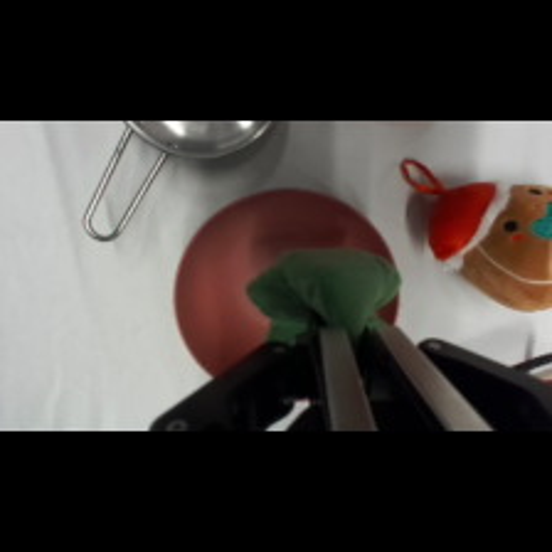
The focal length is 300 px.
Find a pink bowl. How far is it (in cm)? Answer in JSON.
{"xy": [227, 289], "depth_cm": 27.1}
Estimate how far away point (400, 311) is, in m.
0.302
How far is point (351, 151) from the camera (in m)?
0.260
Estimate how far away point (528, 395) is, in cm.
8.2
